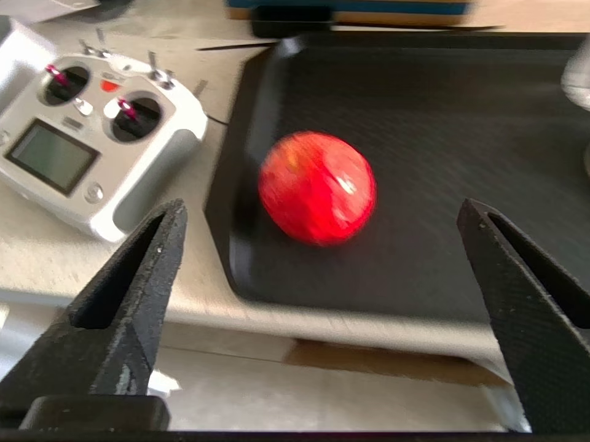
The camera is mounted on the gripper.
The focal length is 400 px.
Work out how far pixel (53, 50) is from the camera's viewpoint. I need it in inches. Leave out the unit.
17.5

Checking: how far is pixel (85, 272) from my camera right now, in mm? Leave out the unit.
337

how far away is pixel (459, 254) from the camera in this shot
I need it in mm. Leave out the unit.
307

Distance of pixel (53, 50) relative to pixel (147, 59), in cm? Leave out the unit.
10.8

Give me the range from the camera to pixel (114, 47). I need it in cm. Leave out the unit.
46.3

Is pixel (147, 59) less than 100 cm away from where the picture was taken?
yes

